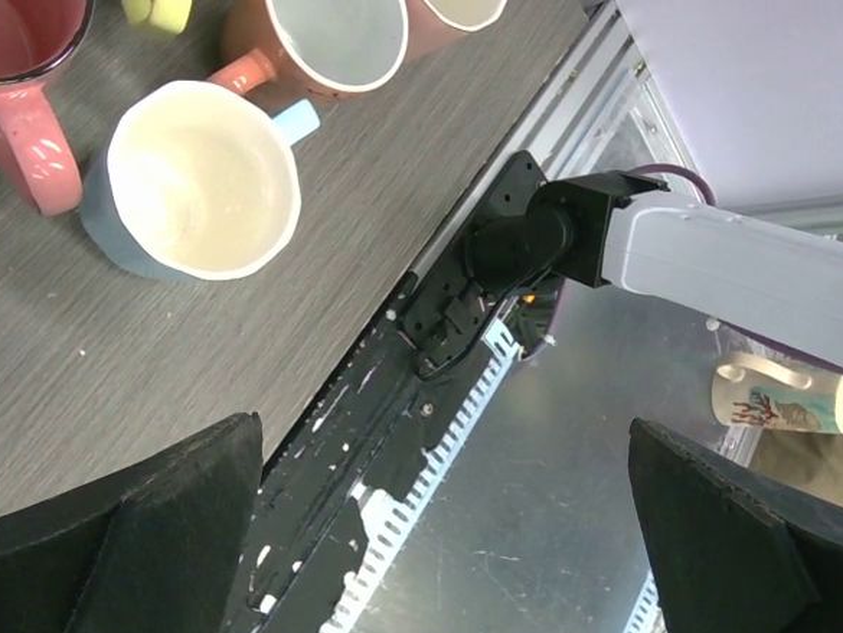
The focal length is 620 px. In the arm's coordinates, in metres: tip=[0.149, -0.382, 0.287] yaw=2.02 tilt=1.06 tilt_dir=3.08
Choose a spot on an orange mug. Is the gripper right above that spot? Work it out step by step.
Orange mug: pixel (324, 46)
Spot straight below the gripper: (141, 378)
Offset right in the picture: about 0.078 m
Offset up in the picture: about 0.188 m
Picture right, in the arm's axes = (cos(yaw), sin(yaw)) = (cos(2.02), sin(2.02)) = (-0.434, 0.901)
Picture up, in the arm's axes = (-sin(yaw), cos(yaw)) = (-0.901, -0.434)
Move = offset right * picture right + offset up * picture up = 0.078 * (-0.434, 0.901) + 0.188 * (-0.901, -0.434) = (-0.203, -0.011) m
New position = tip + move = (0.149, -0.382) + (-0.203, -0.011) = (-0.054, -0.393) m
Length of the move = sqrt((-0.203)^2 + (-0.011)^2) = 0.203 m
Lined up (within 0.02 m)? 0.203 >= 0.02, so no
